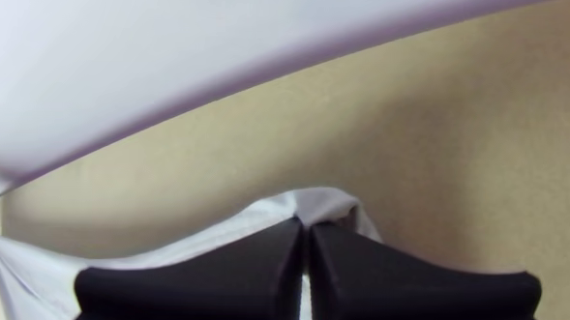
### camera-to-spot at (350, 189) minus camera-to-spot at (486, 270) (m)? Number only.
0.038

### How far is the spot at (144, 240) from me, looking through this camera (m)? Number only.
0.213

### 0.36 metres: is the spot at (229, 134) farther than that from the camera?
nope

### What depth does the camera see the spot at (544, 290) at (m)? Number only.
0.103

